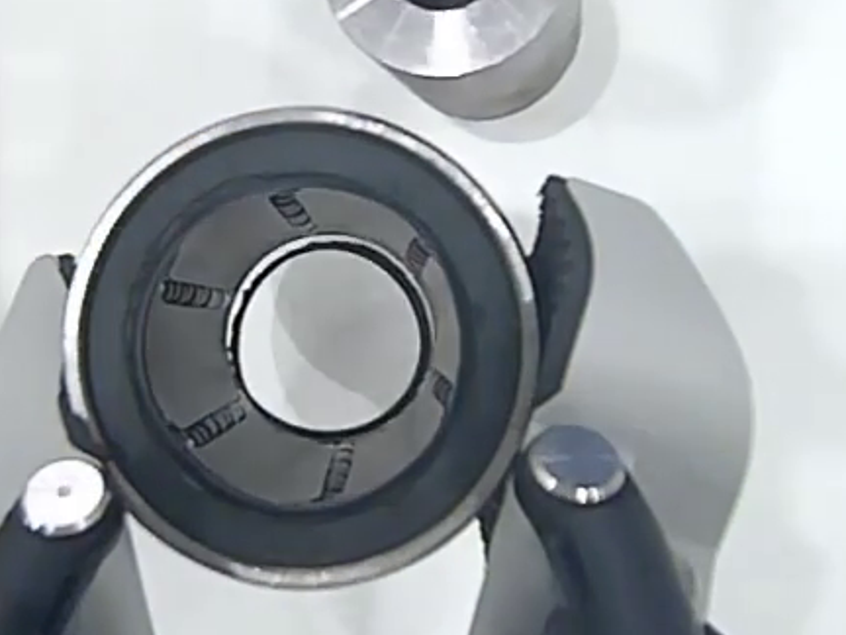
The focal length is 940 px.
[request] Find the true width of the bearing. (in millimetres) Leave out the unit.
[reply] 48
